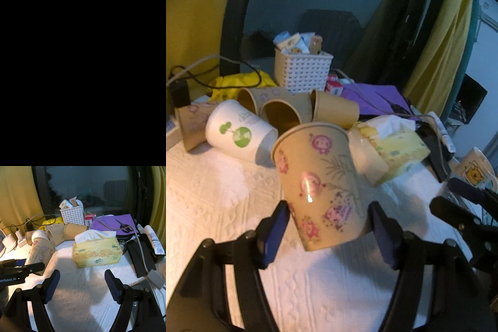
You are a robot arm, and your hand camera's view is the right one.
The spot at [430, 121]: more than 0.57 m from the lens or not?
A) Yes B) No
B
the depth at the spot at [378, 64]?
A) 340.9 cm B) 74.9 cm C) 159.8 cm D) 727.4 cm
B
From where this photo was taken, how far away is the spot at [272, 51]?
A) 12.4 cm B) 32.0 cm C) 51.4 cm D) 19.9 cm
B
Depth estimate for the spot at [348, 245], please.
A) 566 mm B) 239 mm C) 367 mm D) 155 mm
D
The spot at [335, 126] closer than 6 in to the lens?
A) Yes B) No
A
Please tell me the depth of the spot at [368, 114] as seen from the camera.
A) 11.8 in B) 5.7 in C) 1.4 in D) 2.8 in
A
